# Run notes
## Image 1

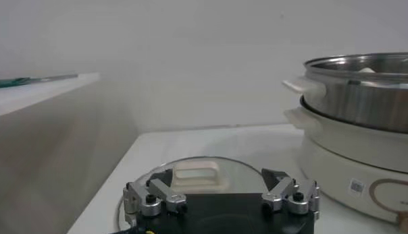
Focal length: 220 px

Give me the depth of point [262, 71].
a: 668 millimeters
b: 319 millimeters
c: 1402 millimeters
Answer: a
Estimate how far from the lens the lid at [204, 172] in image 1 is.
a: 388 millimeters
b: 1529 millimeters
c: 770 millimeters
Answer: a
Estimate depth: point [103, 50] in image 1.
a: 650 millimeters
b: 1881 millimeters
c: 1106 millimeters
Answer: a
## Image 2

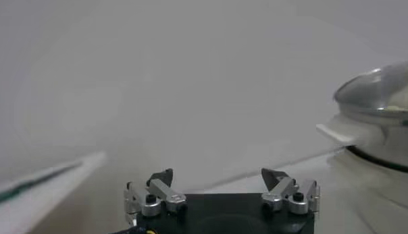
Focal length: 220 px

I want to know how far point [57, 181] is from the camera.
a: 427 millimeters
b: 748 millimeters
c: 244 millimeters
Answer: a
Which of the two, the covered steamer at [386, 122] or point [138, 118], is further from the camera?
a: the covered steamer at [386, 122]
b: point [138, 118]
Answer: b
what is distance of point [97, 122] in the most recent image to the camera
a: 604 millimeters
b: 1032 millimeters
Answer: a
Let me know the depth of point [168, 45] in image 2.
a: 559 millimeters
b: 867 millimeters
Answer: a
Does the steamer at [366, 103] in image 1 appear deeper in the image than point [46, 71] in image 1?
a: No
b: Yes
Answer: a
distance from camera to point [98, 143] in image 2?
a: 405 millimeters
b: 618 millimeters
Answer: b
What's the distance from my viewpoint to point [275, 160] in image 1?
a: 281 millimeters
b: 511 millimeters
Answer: b
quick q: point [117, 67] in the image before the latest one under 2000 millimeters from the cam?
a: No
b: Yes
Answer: b
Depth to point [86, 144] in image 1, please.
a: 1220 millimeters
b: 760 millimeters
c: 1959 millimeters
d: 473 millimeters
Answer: b
